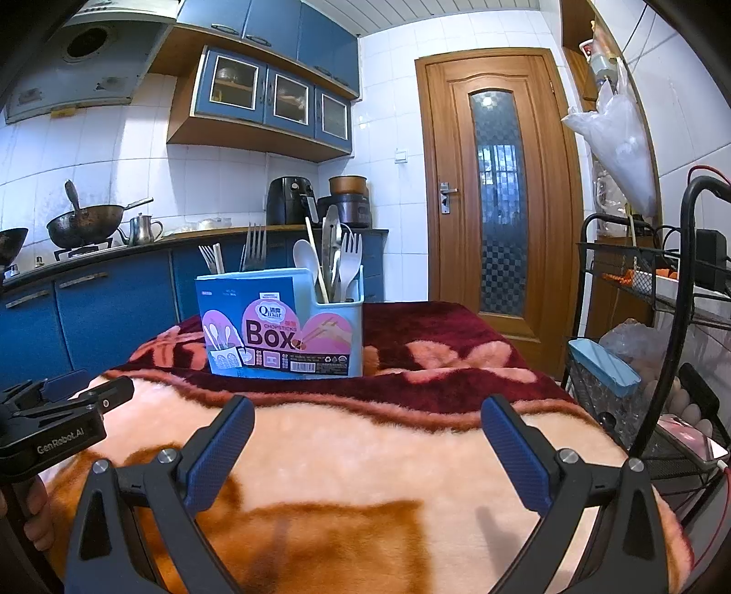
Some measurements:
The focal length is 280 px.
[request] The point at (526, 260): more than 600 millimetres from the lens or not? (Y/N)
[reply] Y
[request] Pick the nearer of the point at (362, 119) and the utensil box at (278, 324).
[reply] the utensil box at (278, 324)
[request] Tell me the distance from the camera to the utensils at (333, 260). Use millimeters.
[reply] approximately 322 millimetres
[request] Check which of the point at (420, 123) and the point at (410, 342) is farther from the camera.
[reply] the point at (420, 123)
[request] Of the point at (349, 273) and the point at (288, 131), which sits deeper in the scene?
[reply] the point at (288, 131)
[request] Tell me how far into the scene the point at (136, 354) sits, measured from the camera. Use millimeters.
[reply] approximately 354 millimetres
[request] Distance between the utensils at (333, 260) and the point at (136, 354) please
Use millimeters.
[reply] approximately 375 millimetres
